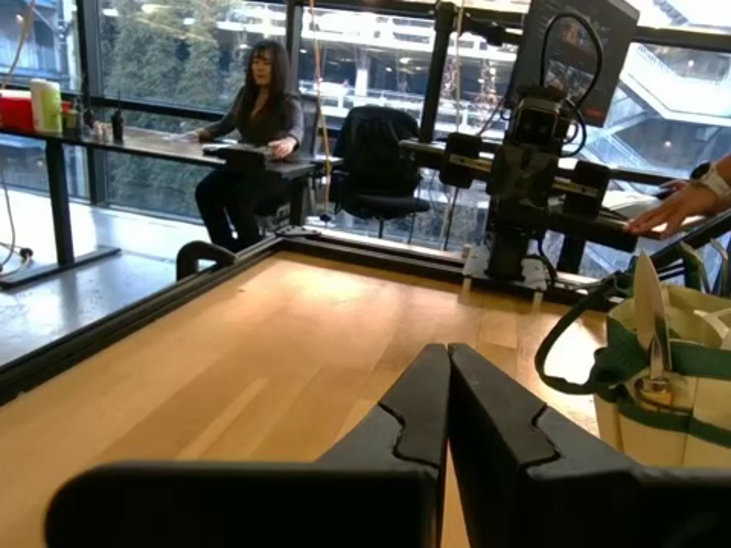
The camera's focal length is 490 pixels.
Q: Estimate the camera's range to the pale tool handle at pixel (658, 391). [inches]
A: 11.6in
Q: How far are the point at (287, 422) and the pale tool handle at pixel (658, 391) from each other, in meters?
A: 0.274m
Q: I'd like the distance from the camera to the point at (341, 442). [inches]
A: 2.5in
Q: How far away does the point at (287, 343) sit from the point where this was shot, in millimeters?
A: 529mm
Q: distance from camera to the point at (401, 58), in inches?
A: 126.4in
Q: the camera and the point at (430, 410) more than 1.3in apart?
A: yes
